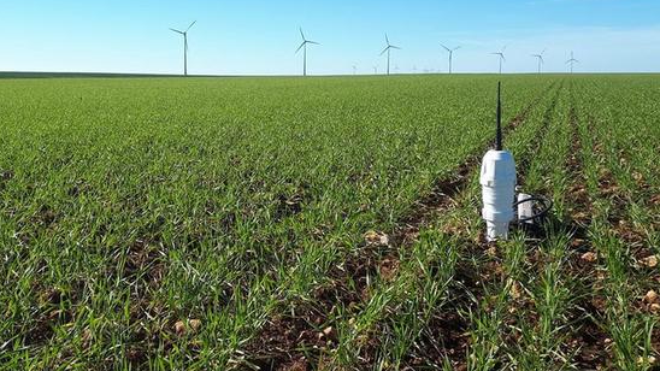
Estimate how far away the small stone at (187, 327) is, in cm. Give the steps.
Endpoints: (173, 328), (201, 324)
True span: about 20.1 cm
Apparent span = sqrt((201 - 173)^2 + (328 - 324)^2) = 28 px
Focal length: about 550 px
Depth = focal length * true span / apparent span = 550 * 20.1 / 28 = 394.8 cm
